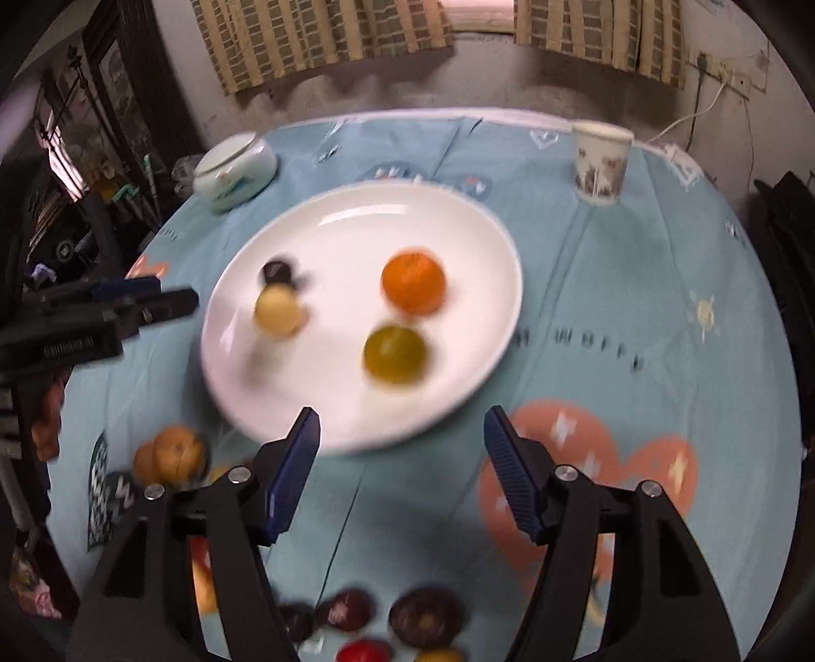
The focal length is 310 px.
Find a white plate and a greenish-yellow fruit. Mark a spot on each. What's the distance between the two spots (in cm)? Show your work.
White plate: at (326, 235), depth ≈ 29.3 cm
Greenish-yellow fruit: at (395, 355), depth ≈ 18.1 cm
Gap in the image plane ≈ 13.1 cm
Depth gap = 29.3 − 18.1 = 11.2 cm
Distance = √(gap in the image plane² + depth gap²) = √(13.1² + 11.2²) = 17.2 cm
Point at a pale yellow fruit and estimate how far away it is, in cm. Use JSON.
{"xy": [278, 309], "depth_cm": 21.0}
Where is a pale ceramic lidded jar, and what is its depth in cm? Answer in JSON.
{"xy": [235, 171], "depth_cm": 34.4}
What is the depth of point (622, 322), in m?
0.194
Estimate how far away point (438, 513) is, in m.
0.156
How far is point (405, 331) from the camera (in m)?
0.182
